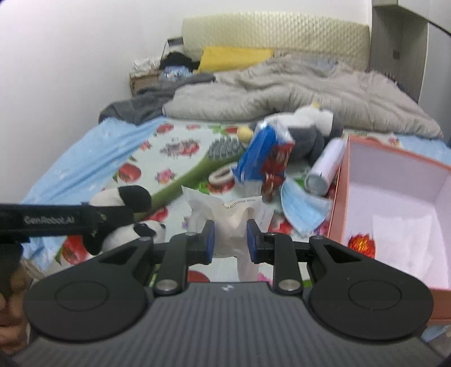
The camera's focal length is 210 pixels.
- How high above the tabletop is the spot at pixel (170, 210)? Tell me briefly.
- It's 0 millimeters up.
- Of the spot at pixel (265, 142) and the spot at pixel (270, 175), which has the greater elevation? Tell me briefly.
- The spot at pixel (265, 142) is higher.
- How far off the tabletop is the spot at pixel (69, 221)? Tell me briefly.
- It's 238 millimeters up.
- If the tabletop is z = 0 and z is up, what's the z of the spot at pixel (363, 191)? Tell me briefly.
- It's 0 millimeters up.
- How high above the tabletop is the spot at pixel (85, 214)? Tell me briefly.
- It's 232 millimeters up.
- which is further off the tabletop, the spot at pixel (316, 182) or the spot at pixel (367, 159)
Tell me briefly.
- The spot at pixel (367, 159) is higher.
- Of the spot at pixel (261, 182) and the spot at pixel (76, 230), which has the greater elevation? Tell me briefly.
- The spot at pixel (76, 230) is higher.
